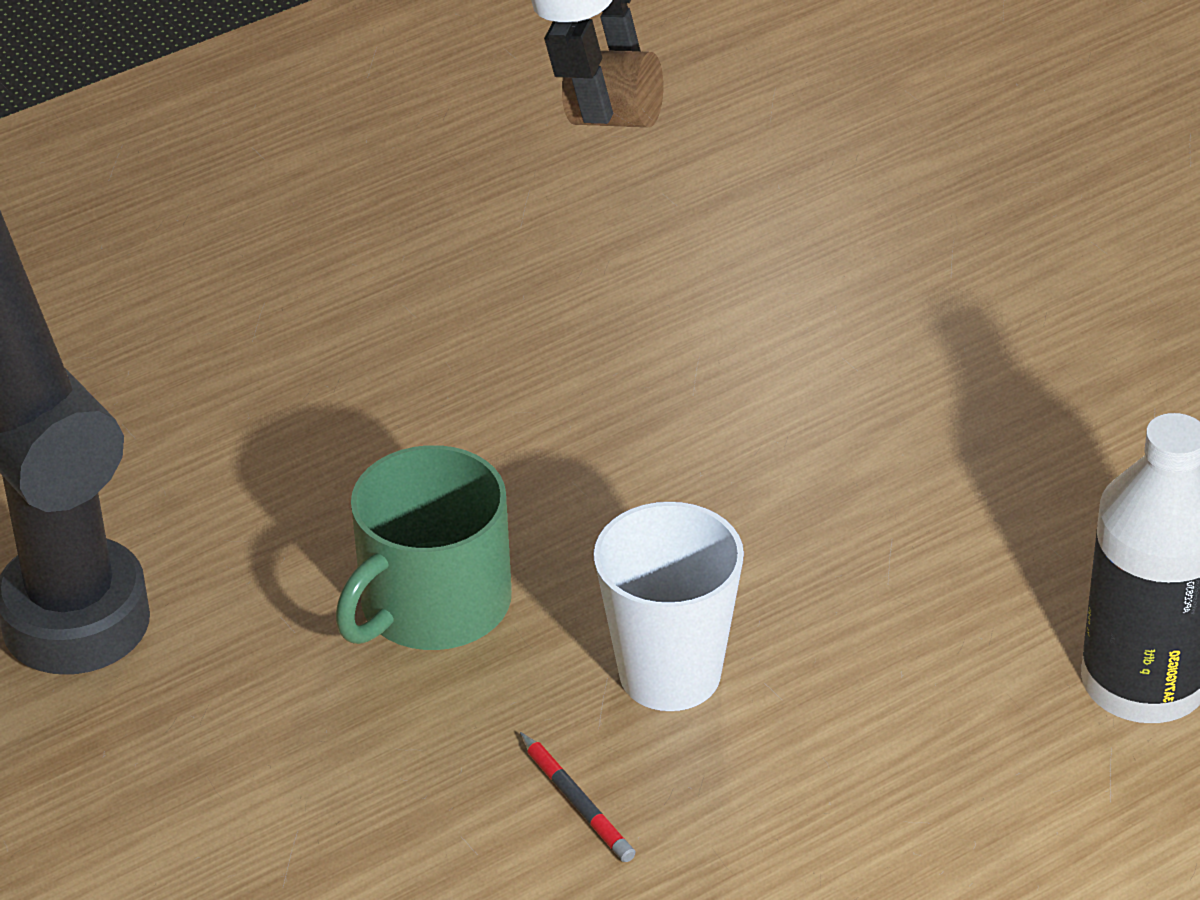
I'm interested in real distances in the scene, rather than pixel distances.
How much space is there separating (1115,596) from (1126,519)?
49 millimetres

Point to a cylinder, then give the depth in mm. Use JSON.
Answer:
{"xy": [624, 89], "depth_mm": 1816}

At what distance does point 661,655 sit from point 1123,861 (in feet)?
0.852

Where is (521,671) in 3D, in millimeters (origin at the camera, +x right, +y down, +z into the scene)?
(-43, 120, 1776)

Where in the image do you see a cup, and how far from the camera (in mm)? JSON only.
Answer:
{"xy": [669, 569], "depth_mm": 1761}

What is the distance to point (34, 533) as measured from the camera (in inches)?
68.10

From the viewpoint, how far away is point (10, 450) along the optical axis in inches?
65.92

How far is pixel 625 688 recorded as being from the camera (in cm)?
176.0

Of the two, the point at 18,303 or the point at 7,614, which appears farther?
the point at 7,614

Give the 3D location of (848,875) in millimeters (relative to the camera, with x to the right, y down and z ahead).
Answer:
(126, 216, 1666)

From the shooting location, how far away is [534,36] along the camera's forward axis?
7.244 feet

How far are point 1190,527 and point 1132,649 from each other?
0.086 m

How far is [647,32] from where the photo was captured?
220.8 centimetres

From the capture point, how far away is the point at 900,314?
198.8 centimetres

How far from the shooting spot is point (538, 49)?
86.49 inches

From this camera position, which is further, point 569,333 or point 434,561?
point 569,333

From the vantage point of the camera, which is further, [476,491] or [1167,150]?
[1167,150]

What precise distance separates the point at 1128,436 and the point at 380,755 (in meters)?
0.486

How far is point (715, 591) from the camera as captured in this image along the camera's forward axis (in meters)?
1.689
